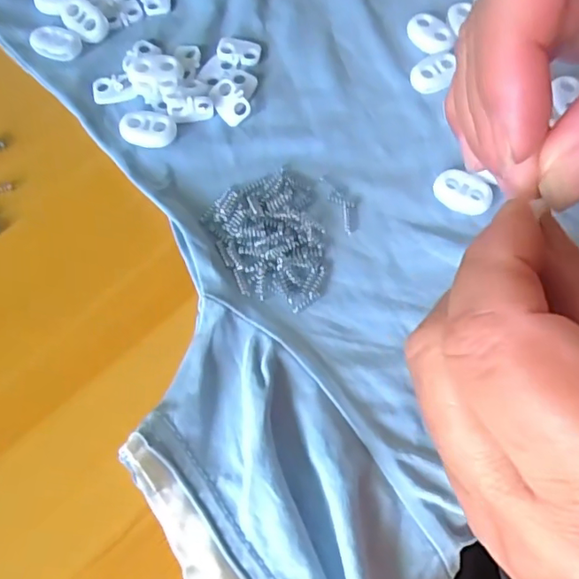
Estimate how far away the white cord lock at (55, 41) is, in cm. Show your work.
Opposite edges: (30, 34), (81, 51)
Actual size ≈ 2.3 cm
Size in the image = √((81 - 30)² + (51 - 34)²) = 54 px
Focal length ≈ 560 px
Depth = focal length × actual size / size in the image = 560 × 2.3 / 54 = 23.9 cm
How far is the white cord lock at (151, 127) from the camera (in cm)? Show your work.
Opposite edges: (118, 126), (176, 133)
Actual size ≈ 2.3 cm
Size in the image = √((176 - 118)² + (133 - 126)²) = 58 px
Depth = focal length × actual size / size in the image = 560 × 2.3 / 58 = 22.2 cm
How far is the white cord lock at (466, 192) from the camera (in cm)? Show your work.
Opposite edges: (433, 192), (493, 192)
Actual size ≈ 2.3 cm
Size in the image = 493 - 433 = 60 px
Depth = focal length × actual size / size in the image = 560 × 2.3 / 60 = 21.5 cm
